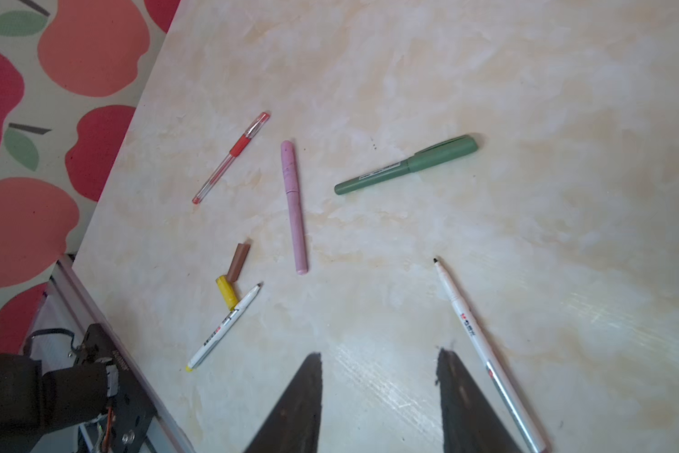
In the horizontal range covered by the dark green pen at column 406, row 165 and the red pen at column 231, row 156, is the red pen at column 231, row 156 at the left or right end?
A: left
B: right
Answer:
A
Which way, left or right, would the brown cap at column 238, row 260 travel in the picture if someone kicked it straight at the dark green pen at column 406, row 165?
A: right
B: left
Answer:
A
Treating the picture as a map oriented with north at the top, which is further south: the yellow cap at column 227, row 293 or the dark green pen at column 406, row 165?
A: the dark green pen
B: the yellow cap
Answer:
B
